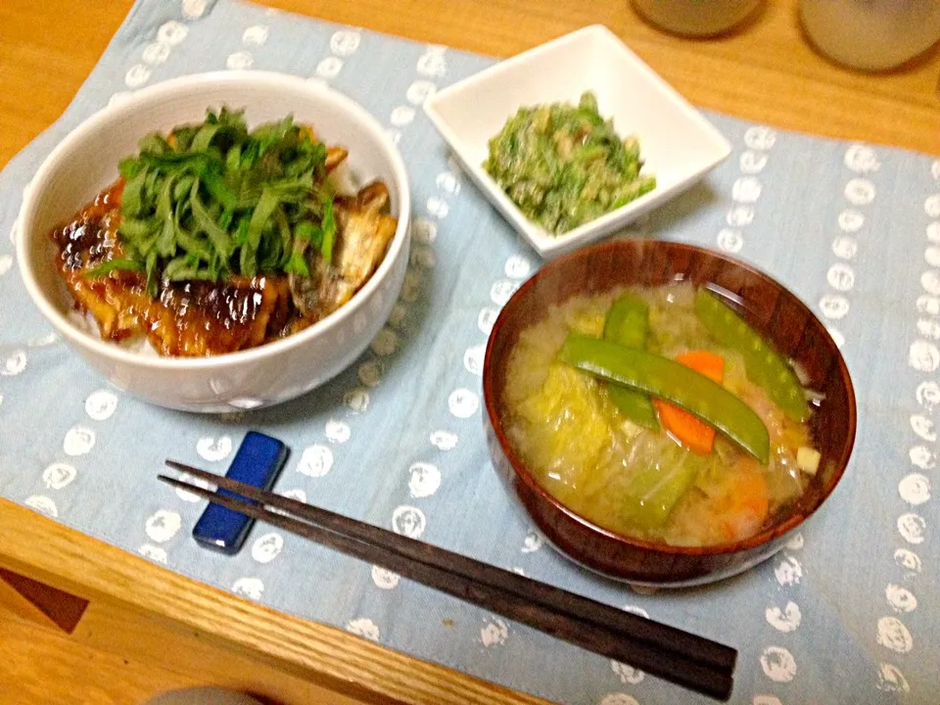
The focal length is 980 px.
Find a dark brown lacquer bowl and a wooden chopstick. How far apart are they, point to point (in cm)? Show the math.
Dark brown lacquer bowl: at (759, 313), depth ≈ 35.7 cm
Wooden chopstick: at (493, 589), depth ≈ 31.2 cm
Offset in the image plane ≈ 13.3 cm
Depth offset = 35.7 - 31.2 = 4.5 cm
Distance = √(offset in the image plane² + depth offset²) = √(13.3² + 4.5²) = 14.0 cm
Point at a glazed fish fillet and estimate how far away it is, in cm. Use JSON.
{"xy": [228, 299], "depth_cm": 33.6}
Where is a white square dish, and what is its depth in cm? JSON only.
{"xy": [618, 101], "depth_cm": 46.5}
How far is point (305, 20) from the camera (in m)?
0.51
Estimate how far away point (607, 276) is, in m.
0.37
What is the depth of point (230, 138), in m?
0.37
